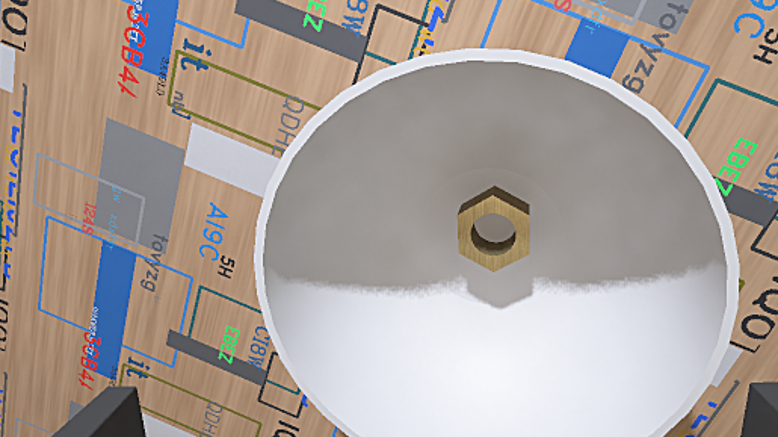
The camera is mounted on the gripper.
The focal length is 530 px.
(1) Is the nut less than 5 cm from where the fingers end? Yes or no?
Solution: no
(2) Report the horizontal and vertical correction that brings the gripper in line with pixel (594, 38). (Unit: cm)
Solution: right: 5.3, then up: 6.9
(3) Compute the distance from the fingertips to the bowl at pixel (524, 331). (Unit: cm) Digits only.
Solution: 12.7
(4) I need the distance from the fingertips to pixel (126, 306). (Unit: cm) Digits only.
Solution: 22.0
